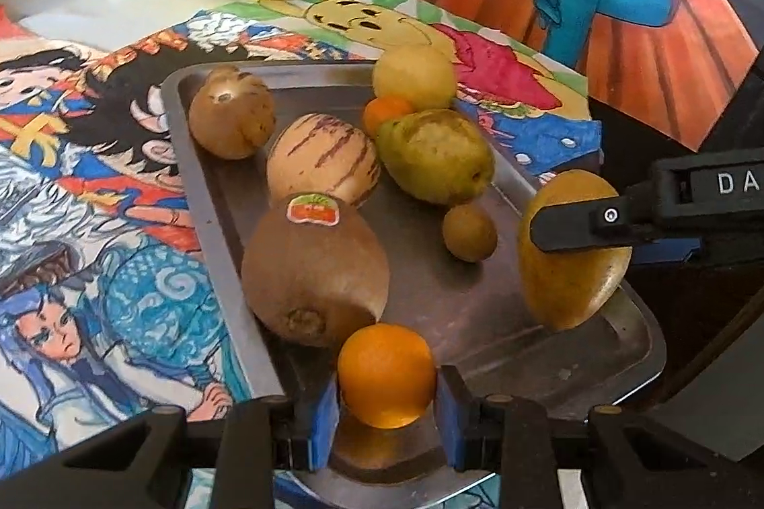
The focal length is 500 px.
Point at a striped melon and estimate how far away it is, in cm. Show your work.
Position in the image: (323, 161)
Opposite edges: (266, 157), (377, 160)
Size in pixels = √((377 − 266)² + (160 − 157)²) = 111 px
Real size ≈ 5.1 cm
Depth = focal length × real size ÷ size in pixels = 500 × 5.1 ÷ 111 = 23.0 cm
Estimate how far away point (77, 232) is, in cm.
19.3
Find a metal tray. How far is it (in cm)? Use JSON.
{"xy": [524, 329], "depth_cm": 22.6}
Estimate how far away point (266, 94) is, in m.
0.25
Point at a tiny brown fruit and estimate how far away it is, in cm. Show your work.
Position in the image: (470, 232)
Opposite edges: (458, 205), (480, 262)
Size in pixels = √((480 − 458)² + (262 − 205)²) = 61 px
Real size ≈ 3.0 cm
Depth = focal length × real size ÷ size in pixels = 500 × 3.0 ÷ 61 = 24.6 cm
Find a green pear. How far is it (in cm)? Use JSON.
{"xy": [440, 154], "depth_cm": 24.4}
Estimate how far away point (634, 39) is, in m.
0.71
